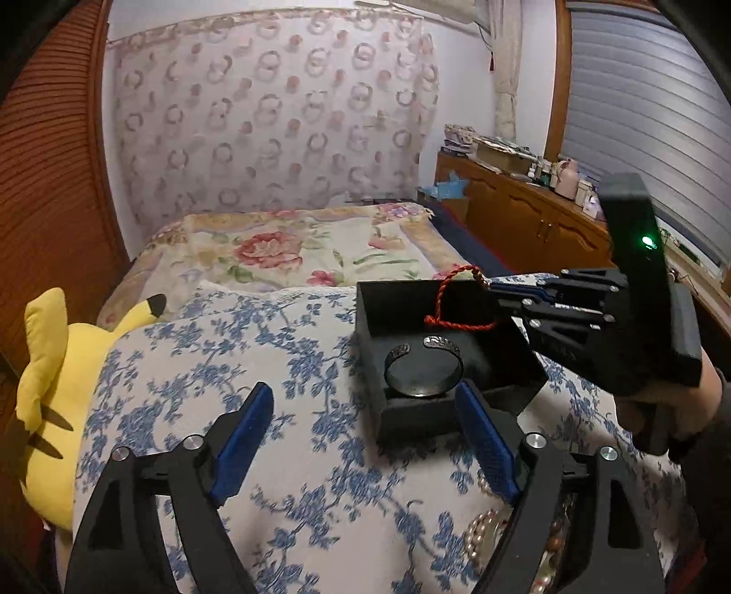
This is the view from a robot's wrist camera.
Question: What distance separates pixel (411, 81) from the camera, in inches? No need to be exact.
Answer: approx. 59in

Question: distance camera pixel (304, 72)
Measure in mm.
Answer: approx. 1312mm

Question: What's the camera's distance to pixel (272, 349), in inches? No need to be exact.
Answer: approx. 10in

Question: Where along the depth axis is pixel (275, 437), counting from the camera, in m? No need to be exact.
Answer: approx. 0.19m

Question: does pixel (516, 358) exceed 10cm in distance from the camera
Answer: yes

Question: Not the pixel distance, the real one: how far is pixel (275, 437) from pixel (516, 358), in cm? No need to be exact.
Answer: approx. 20cm

